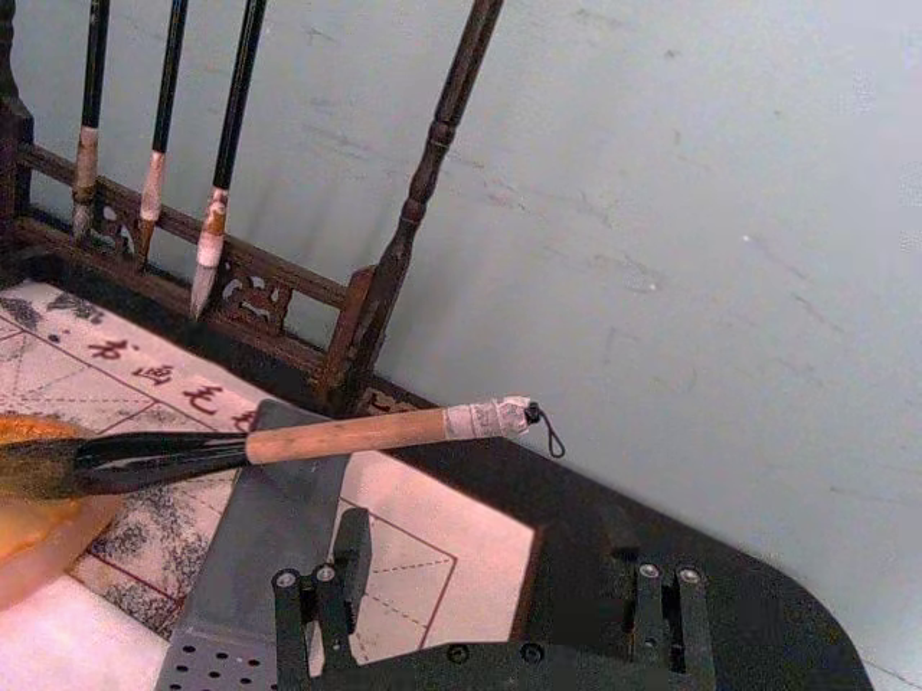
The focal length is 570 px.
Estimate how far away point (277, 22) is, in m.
0.39
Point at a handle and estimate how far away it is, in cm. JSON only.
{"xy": [500, 416], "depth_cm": 21.4}
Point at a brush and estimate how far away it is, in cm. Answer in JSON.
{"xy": [43, 468], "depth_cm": 21.9}
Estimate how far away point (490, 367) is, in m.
0.44
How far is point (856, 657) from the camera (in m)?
0.37
